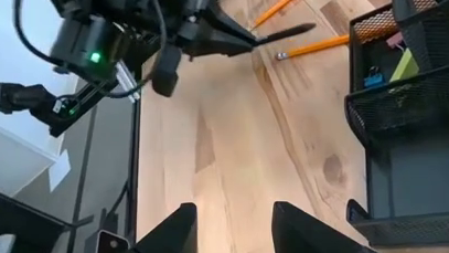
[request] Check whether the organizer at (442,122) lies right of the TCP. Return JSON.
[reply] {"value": true}
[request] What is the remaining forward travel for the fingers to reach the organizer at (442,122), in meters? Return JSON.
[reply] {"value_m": 0.164}
